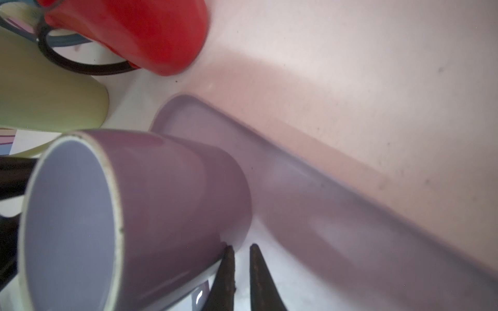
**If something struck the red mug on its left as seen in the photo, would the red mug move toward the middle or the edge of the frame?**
The middle

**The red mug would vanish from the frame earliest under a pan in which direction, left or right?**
Right

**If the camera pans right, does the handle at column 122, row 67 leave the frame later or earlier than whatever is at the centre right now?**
Earlier

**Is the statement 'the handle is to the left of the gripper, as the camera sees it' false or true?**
True

